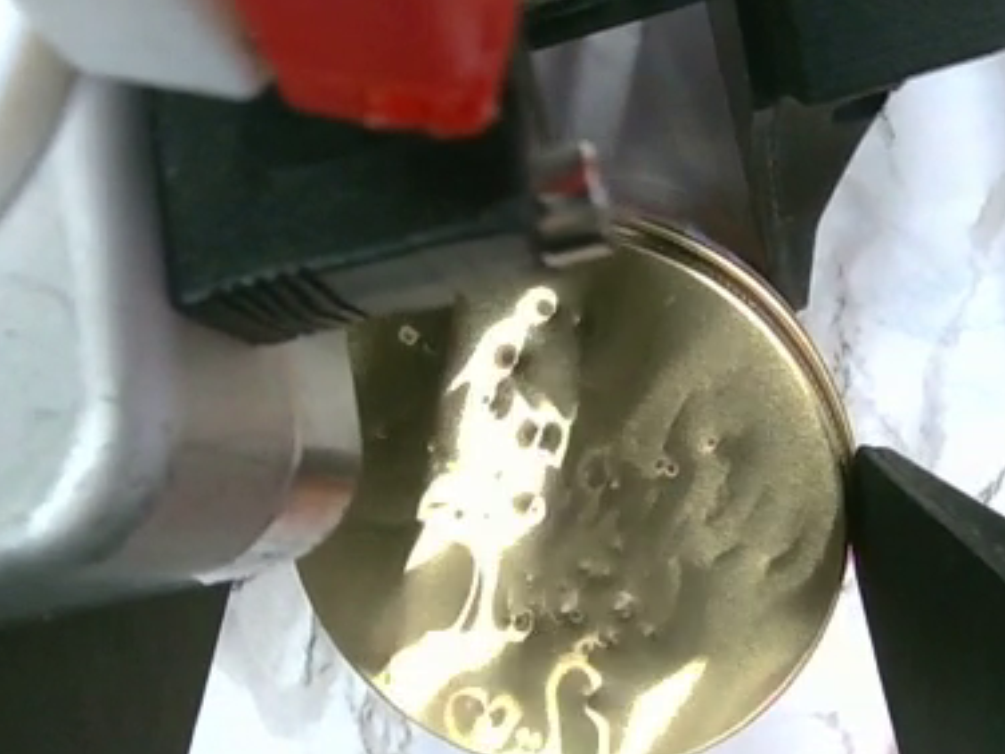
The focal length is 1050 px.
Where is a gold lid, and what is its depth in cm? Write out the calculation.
Pixel: (581, 570)
Edge pixels: (322, 620), (844, 414)
Size in the image = sqrt((844 - 322)^2 + (620 - 414)^2) = 561 px
Physical size: about 7.9 cm
Distance = focal length * physical size / size in the image = 1050 * 7.9 / 561 = 14.8 cm
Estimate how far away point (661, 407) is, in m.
0.14
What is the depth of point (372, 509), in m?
0.15
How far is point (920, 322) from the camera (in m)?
0.21
